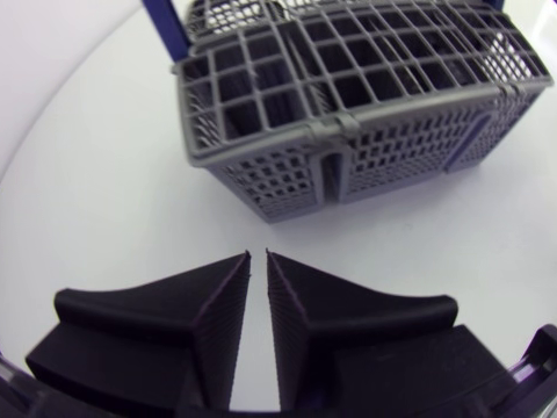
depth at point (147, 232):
231 millimetres
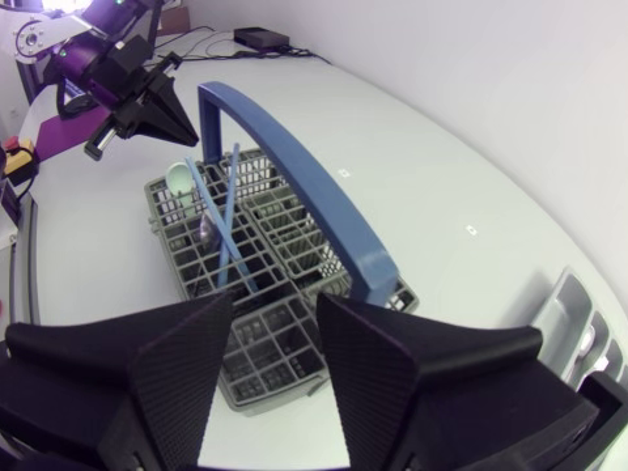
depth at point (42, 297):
259 millimetres
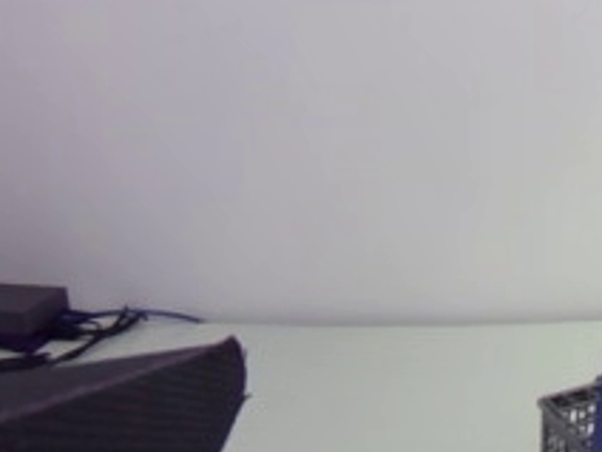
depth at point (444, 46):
740 millimetres
